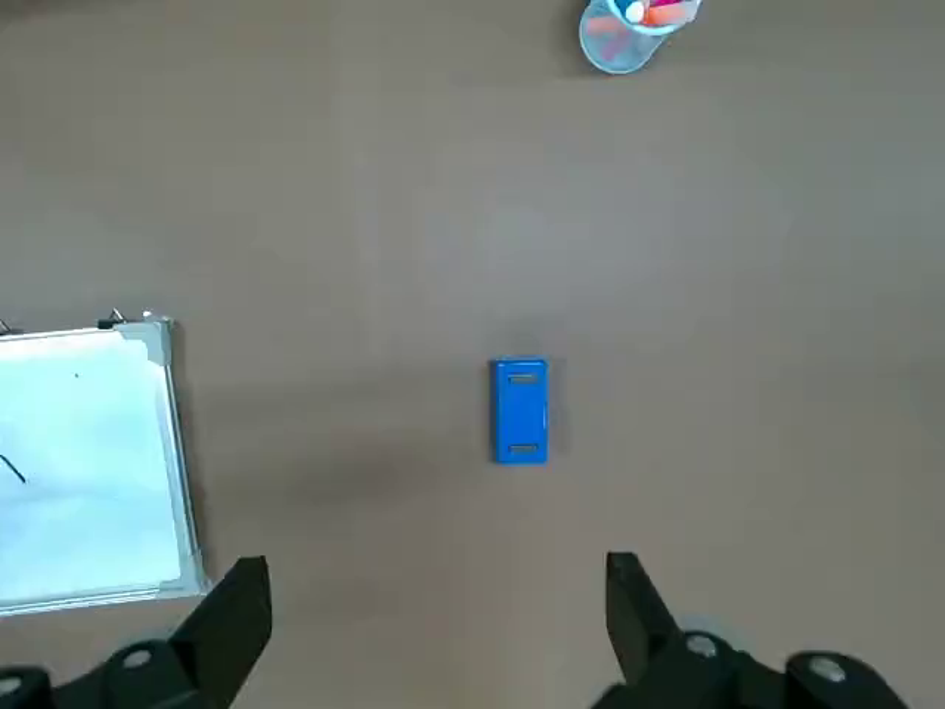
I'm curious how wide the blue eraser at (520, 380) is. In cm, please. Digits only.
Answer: 5.5
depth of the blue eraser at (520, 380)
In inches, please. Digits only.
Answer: 23.0
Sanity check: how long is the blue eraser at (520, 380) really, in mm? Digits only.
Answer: 108
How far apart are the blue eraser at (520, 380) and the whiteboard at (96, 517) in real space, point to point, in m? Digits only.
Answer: 0.472
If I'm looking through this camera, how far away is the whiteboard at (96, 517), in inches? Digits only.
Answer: 23.7
